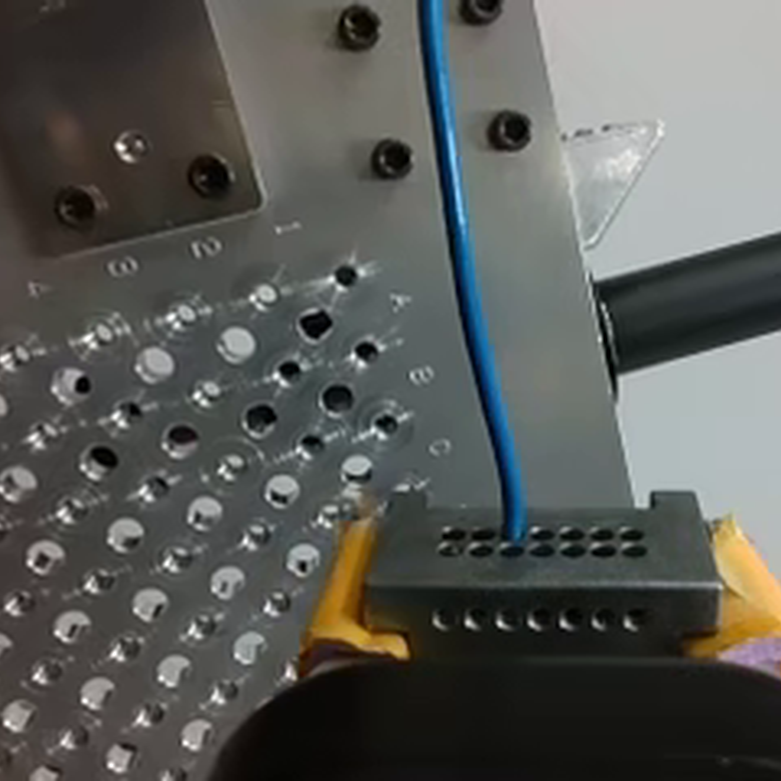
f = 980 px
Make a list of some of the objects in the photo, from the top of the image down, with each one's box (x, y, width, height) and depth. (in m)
- black screw: [488, 111, 46, 42], 0.244 m
- black screw: [371, 140, 42, 39], 0.241 m
- black screw: [189, 153, 49, 46], 0.229 m
- black screw: [55, 185, 52, 46], 0.225 m
- small metal plate: [364, 491, 358, 166], 0.108 m

